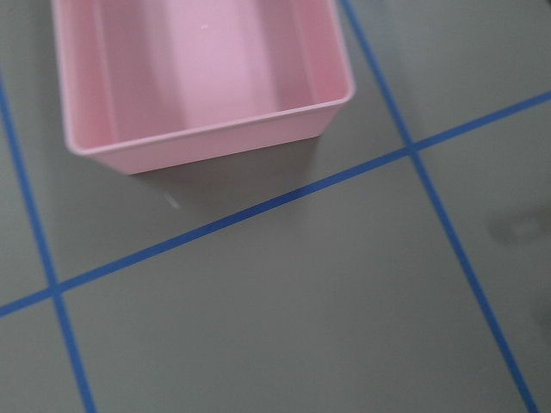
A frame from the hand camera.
Checking point <547, 40> against point <229, 361>, the one with less depth is point <229, 361>.
Along the camera's viewing axis, point <364, 159> is 44 centimetres out.
Along the camera's viewing axis, point <412, 141> is 44 centimetres out.
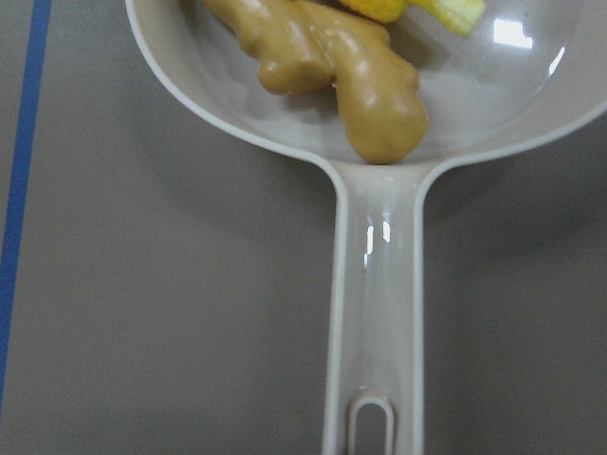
Along the camera's viewing axis, point <486, 27> is 21 centimetres out.
Along the camera's viewing axis, point <177, 209> is 23 centimetres out.
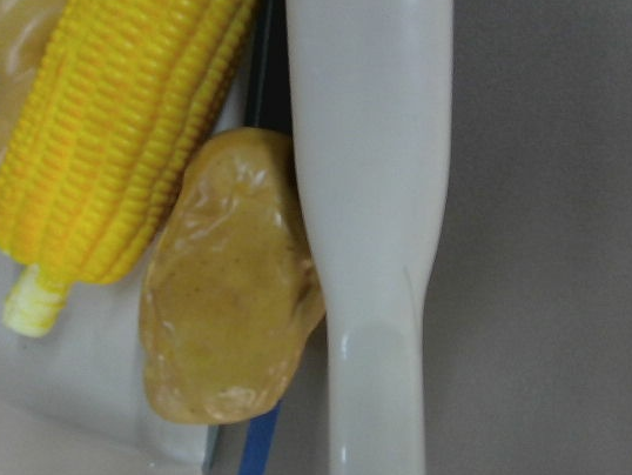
Along the camera's viewing axis, point <103, 102> is 16 centimetres out.
Along the camera's viewing axis, point <560, 441> is 19 centimetres out.
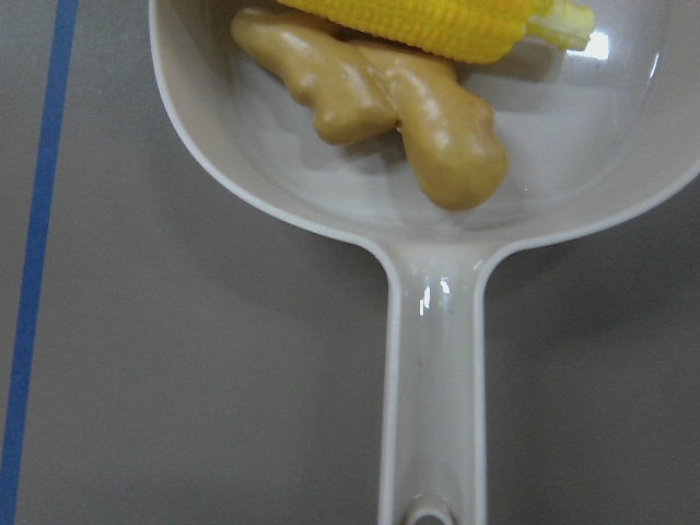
Along the camera's viewing axis, point <459, 160> is 20 centimetres out.
Along the camera's viewing axis, point <48, 272> is 24 centimetres out.
